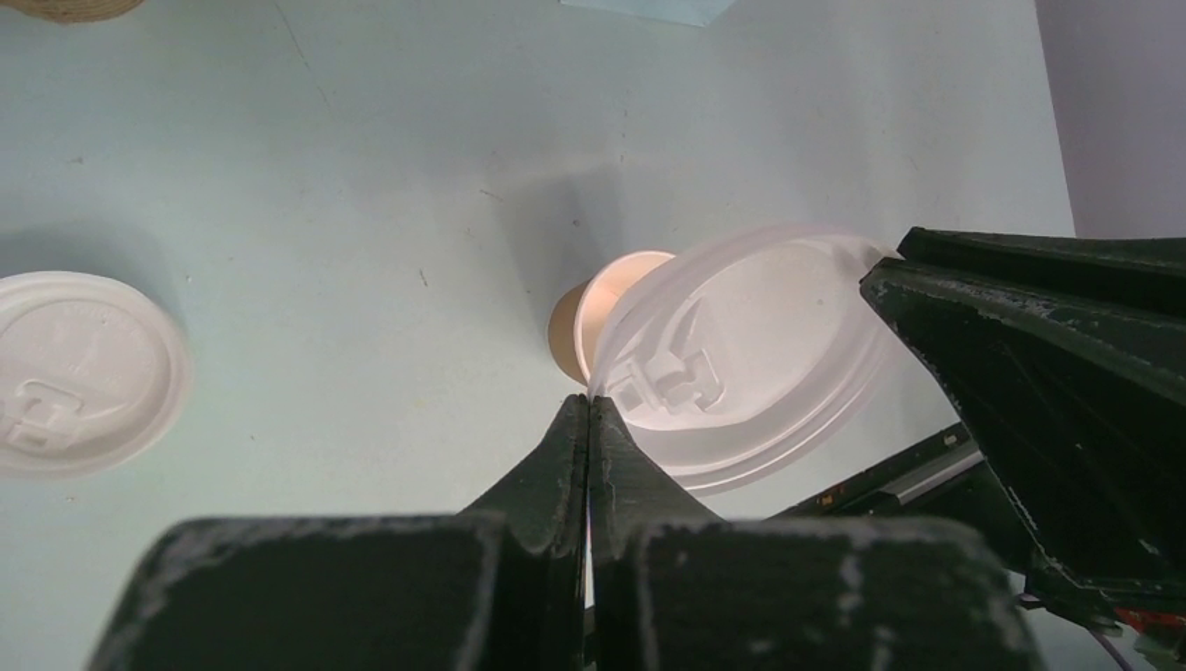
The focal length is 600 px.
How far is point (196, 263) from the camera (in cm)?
31.5
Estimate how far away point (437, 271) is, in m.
0.36
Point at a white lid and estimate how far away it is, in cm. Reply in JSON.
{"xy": [97, 369], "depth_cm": 27.5}
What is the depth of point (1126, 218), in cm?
62.2
